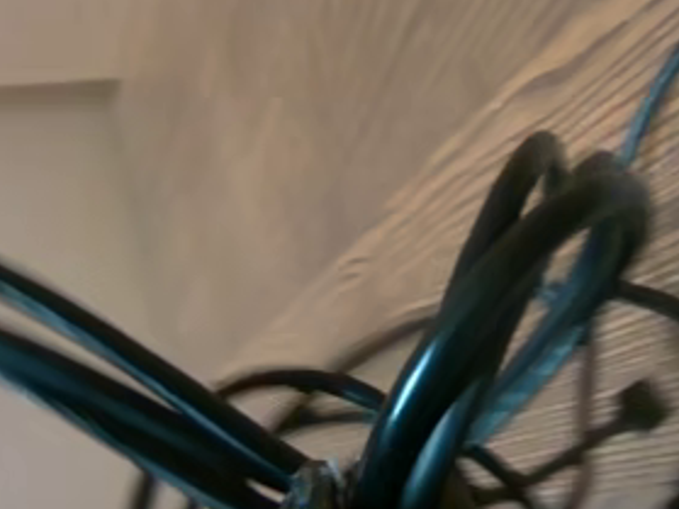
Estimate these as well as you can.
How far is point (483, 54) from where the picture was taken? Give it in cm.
32.1 centimeters.
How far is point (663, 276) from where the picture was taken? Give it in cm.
26.0 centimeters.
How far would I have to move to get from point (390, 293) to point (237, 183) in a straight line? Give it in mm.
234 millimeters.
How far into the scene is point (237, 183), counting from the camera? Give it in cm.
62.9 centimeters.
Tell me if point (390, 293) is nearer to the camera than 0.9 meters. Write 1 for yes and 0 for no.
1
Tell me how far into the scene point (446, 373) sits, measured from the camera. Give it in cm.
8.3 centimeters.
